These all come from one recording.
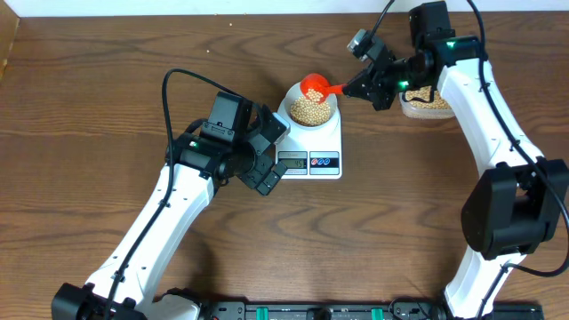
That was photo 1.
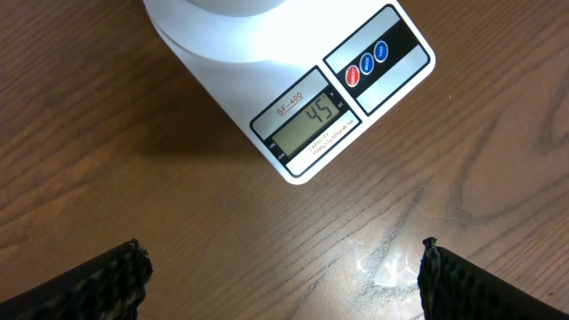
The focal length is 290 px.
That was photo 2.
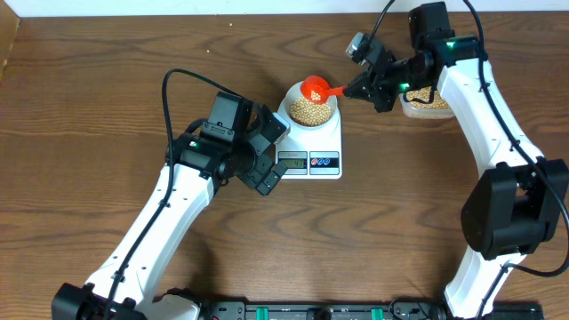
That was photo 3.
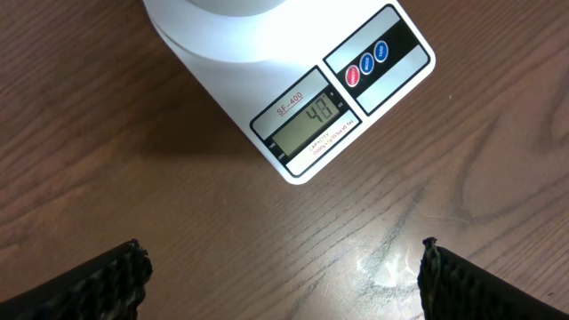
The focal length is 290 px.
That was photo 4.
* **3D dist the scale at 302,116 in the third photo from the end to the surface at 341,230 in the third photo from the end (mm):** 98
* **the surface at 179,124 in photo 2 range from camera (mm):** 233
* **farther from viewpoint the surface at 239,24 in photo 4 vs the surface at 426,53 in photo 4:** surface at 426,53 in photo 4
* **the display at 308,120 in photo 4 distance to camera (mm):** 216
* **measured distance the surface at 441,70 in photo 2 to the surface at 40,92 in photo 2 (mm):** 327
